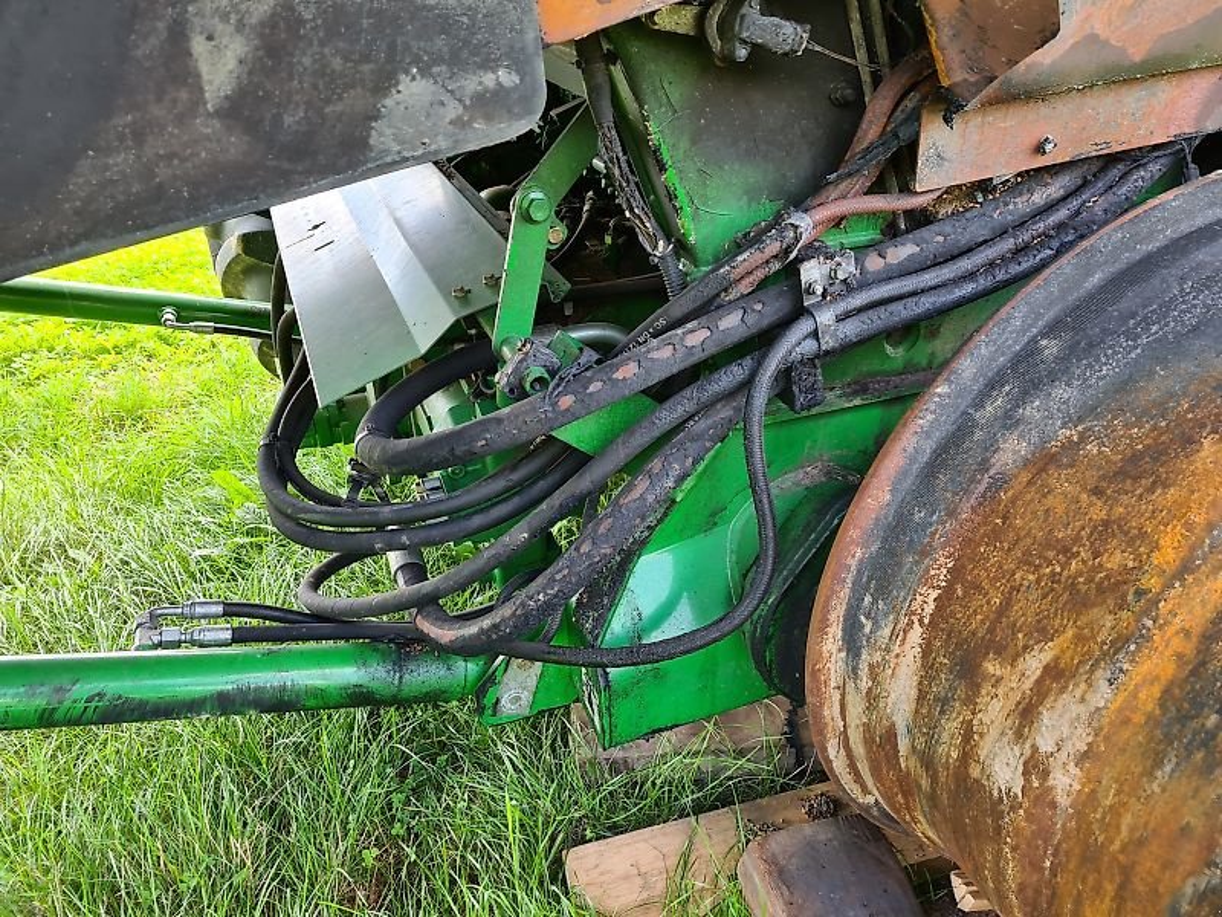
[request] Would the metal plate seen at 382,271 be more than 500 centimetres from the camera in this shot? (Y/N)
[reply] N.
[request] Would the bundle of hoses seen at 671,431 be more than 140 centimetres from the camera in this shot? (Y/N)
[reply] Y.
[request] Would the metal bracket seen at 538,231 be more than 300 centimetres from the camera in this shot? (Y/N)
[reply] N.
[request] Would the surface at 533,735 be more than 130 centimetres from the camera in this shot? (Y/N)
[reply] Y.
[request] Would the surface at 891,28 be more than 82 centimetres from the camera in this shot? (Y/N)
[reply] Y.
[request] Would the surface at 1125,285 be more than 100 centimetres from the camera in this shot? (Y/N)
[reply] Y.
